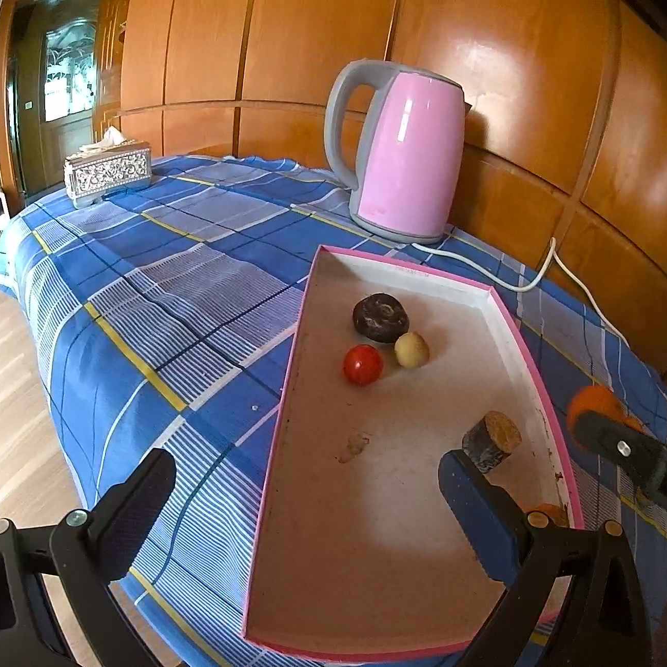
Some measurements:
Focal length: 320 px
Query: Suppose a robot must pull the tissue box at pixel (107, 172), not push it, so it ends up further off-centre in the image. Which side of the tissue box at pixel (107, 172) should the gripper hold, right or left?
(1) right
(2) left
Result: 2
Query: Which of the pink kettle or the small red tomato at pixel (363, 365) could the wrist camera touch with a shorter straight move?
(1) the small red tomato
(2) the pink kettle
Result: 1
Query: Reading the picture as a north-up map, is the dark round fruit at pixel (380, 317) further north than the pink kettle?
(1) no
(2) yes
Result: 1
